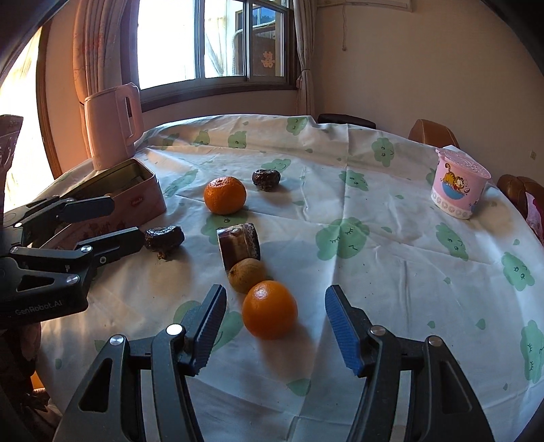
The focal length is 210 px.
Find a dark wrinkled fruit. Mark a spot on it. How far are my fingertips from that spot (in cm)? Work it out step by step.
Where the fingertips would meet: pixel (276, 291), depth ≈ 12.9 cm
Dark wrinkled fruit: pixel (265, 178), depth ≈ 25.4 cm
Ahead = object depth - fingertip depth = 25.4 - 12.9 = 12.5 cm
Right of the fingertips ≈ -1.2 cm
Down from the fingertips ≈ -10.6 cm
Total distance = sqrt(ahead^2 + right^2 + down^2) = sqrt(12.5^2 + (-1.2)^2 + (-10.6)^2) = 16.4 cm
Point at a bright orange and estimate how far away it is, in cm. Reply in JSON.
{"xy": [269, 307], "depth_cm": 11.1}
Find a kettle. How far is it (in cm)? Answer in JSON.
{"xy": [112, 137], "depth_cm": 36.9}
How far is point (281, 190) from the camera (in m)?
0.265
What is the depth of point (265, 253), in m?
0.180
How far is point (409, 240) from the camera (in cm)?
19.1
